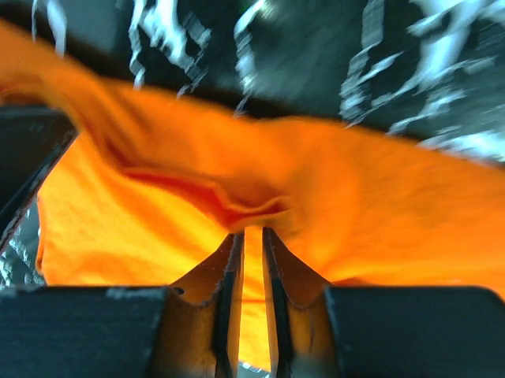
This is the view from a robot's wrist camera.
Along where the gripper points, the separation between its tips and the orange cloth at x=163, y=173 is 2.2 centimeters.
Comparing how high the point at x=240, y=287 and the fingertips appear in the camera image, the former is lower.
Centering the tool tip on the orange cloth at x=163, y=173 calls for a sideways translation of 4.3 centimeters to the left.
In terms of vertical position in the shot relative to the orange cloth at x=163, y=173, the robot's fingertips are further down.
